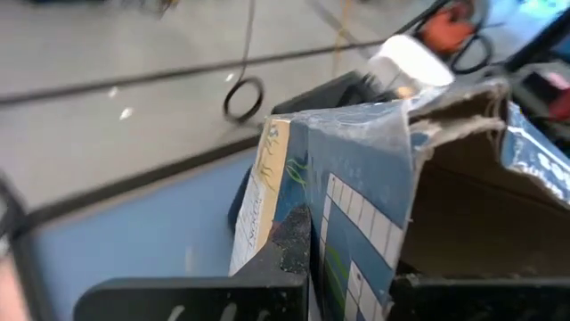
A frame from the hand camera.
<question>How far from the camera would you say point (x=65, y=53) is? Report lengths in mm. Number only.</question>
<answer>1623</answer>
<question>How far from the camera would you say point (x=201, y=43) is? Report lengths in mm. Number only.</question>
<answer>2078</answer>
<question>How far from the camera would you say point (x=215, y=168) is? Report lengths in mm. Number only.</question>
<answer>554</answer>
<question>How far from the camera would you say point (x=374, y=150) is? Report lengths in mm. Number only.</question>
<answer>63</answer>
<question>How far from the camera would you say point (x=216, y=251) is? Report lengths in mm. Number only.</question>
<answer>467</answer>
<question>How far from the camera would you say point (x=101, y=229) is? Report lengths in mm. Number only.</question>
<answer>432</answer>
